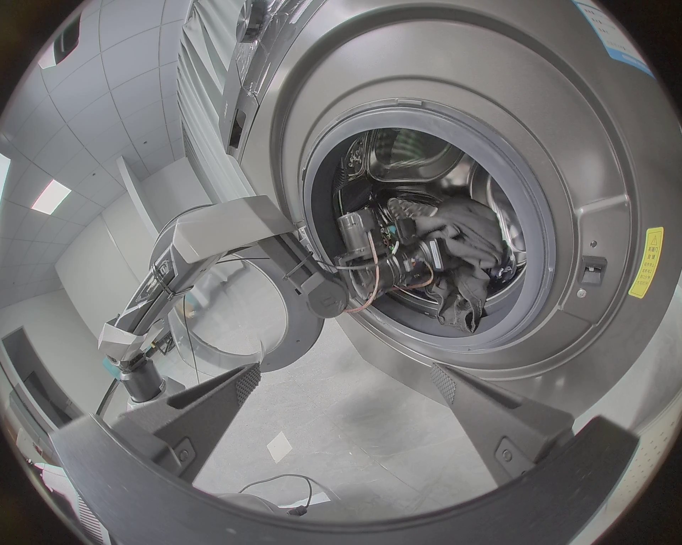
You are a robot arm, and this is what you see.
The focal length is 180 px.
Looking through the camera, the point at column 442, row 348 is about 25.4 centimetres away.
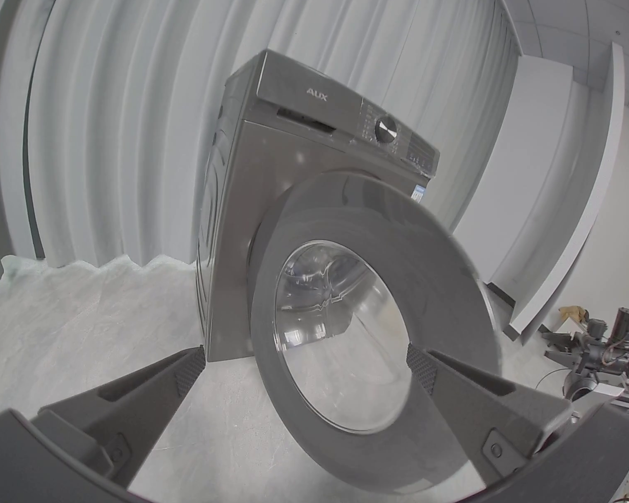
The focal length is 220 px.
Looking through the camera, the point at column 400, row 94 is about 99.3 centimetres away.
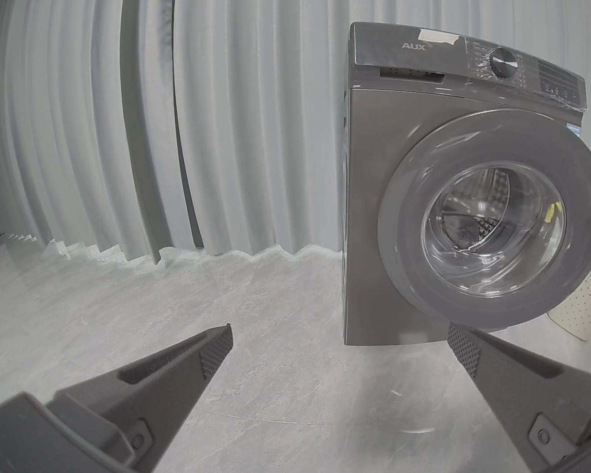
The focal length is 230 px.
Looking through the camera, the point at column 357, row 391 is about 56.2 centimetres away.
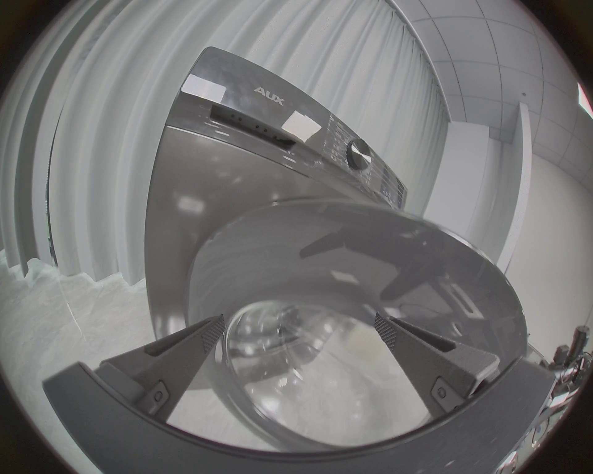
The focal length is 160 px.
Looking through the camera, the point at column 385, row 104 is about 90.2 centimetres away.
